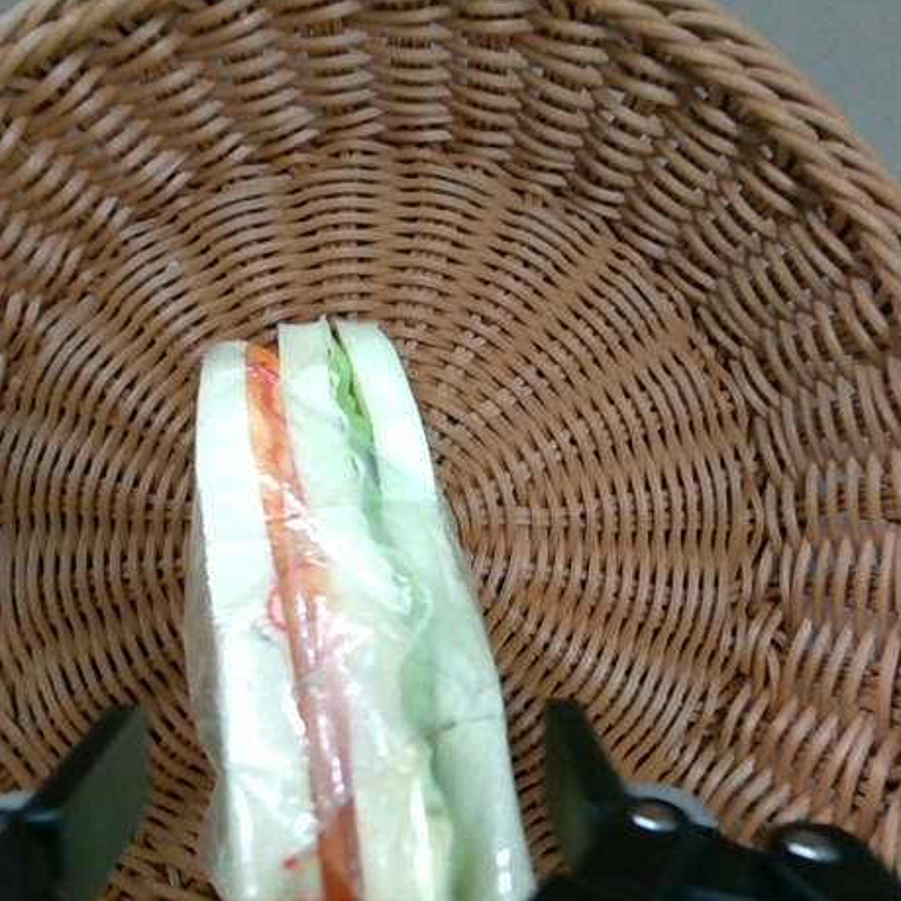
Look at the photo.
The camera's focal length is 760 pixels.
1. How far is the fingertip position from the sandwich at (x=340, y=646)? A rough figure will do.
3 centimetres
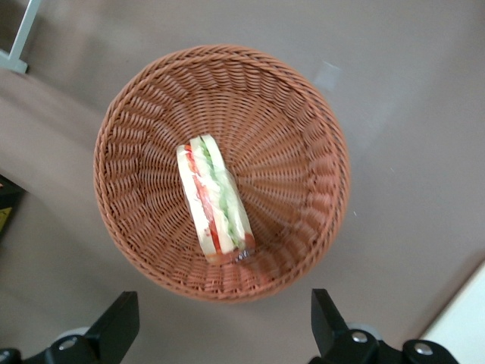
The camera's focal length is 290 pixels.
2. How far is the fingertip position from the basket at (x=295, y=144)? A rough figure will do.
24 centimetres
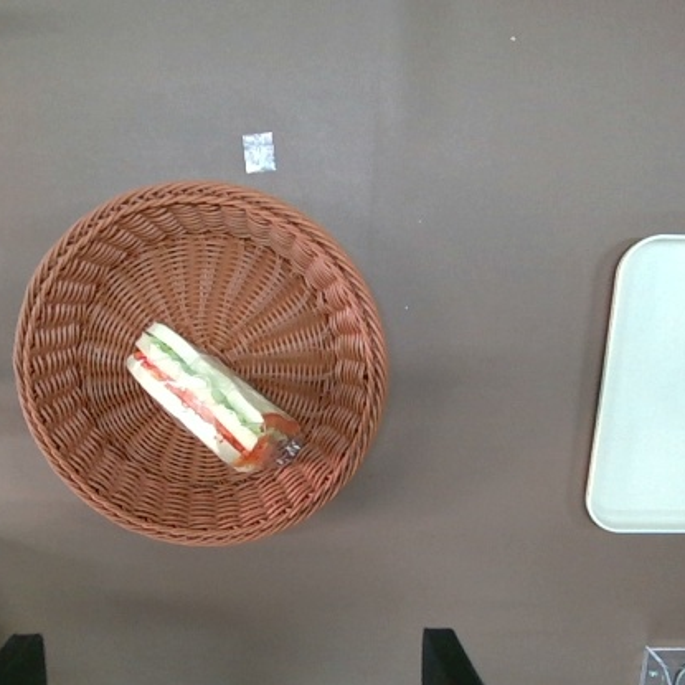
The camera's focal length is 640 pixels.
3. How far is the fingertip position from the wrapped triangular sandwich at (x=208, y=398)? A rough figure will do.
32 centimetres
